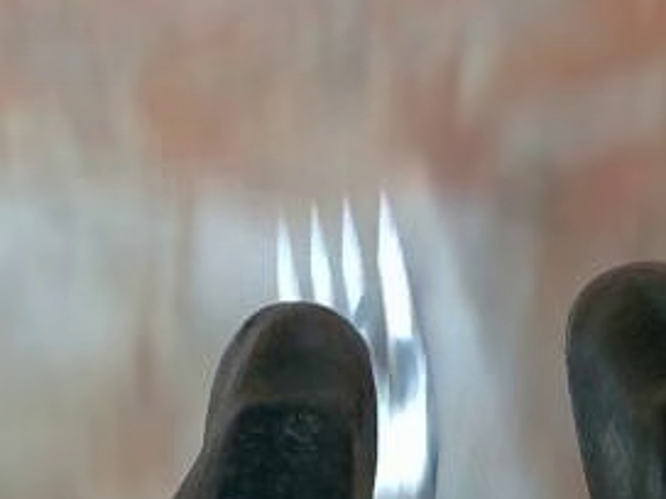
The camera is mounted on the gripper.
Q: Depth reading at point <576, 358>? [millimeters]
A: 99mm
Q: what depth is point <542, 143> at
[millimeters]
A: 196mm
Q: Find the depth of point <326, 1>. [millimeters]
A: 233mm
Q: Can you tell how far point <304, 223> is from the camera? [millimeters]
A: 199mm
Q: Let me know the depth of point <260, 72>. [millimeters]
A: 225mm
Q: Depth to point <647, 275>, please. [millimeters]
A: 95mm
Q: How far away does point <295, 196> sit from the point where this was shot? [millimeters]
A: 203mm
